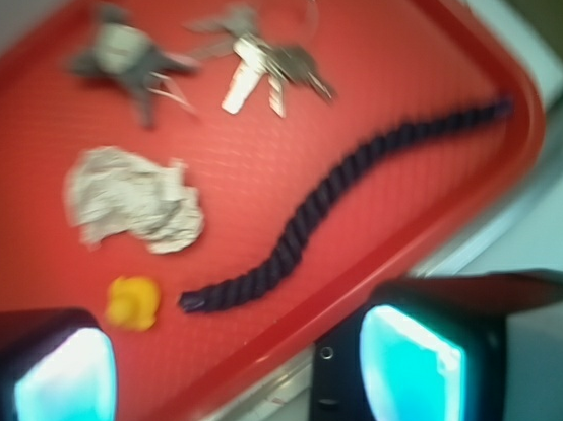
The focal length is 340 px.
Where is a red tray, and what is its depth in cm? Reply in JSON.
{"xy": [402, 53], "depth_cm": 23.6}
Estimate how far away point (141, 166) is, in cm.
23.0
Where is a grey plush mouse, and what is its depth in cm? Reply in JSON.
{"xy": [122, 54], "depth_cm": 23.5}
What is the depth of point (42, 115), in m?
0.265
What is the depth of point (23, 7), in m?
0.258
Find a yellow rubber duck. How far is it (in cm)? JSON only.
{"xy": [133, 296], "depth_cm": 22.5}
